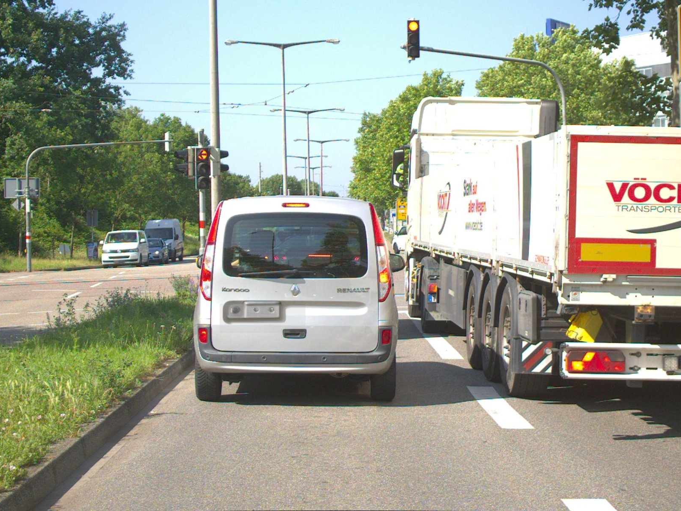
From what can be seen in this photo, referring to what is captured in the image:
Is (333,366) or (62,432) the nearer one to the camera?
(62,432)

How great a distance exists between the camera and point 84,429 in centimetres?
968

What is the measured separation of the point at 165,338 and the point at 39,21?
6459 cm

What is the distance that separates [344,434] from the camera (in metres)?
10.8

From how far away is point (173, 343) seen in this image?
52.2 feet

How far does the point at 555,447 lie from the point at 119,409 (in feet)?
10.7

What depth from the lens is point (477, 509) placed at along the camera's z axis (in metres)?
8.03

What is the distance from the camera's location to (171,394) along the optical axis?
13196 mm

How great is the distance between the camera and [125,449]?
10.1m

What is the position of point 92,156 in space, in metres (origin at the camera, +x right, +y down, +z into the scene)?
(-13.11, -5.21, 77.16)

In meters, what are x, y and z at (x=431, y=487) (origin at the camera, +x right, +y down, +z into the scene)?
(0.54, 1.38, 8.73)

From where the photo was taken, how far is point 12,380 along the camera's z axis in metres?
11.5

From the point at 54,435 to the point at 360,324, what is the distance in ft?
11.6

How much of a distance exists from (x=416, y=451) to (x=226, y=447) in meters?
1.32

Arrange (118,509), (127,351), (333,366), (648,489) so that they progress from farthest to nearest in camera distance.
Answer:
(127,351) > (333,366) > (648,489) > (118,509)

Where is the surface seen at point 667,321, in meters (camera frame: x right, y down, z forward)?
(2.75, 0.55, 12.31)

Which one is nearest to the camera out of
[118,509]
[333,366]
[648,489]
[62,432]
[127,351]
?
[118,509]

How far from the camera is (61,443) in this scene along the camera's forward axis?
9165 mm

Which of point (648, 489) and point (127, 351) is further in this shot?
point (127, 351)

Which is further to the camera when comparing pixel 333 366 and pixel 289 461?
pixel 333 366

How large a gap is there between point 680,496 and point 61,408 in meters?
4.18

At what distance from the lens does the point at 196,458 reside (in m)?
9.58

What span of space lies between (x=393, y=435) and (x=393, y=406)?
1713mm
